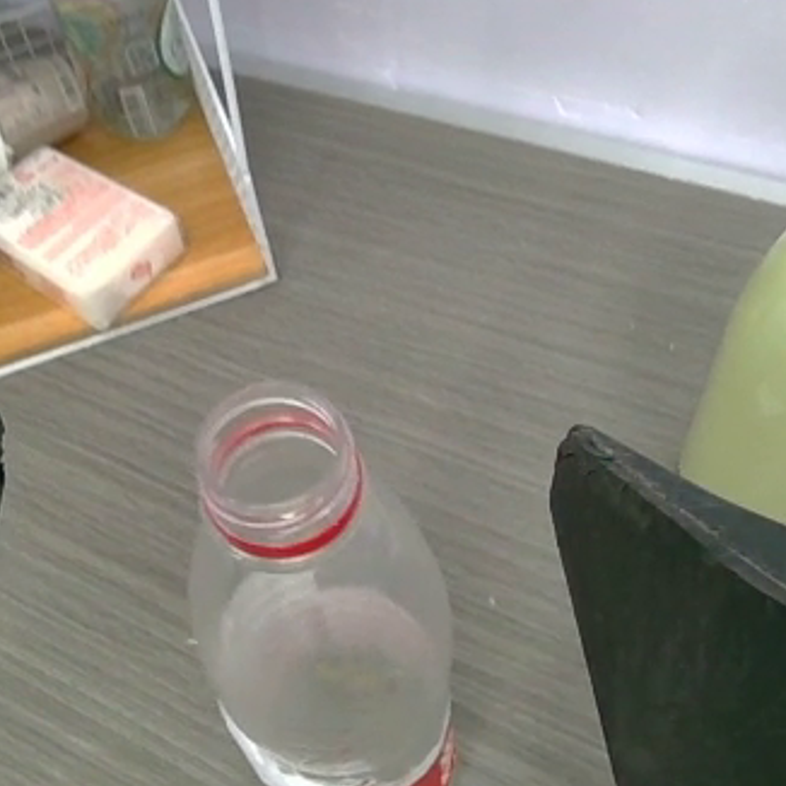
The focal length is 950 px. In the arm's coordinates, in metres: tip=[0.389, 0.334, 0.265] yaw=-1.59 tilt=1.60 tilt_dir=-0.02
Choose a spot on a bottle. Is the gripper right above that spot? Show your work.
Bottle: at (319, 606)
Where the gripper would land: (301, 551)
Error right in the image ≈ 0.001 m
Error up in the image ≈ -0.001 m
Image right, in the arm's axes = (cos(yaw), sin(yaw)) = (cos(-1.59), sin(-1.59)) = (-0.019, -1.000)
Image up, in the arm's axes = (-sin(yaw), cos(yaw)) = (1.000, -0.019)
Move = error right × image right + error up × image up = 0.001 × (-0.019, -1.000) + (-0.001) × (1.000, -0.019) = (-0.001, -0.001) m
New position = tip + move = (0.389, 0.334) + (-0.001, -0.001) = (0.388, 0.333) m
Distance to move = √((-0.001)² + (-0.001)²) = 0.001 m
Lined up (within 0.02 m)? 0.001 < 0.02, so yes
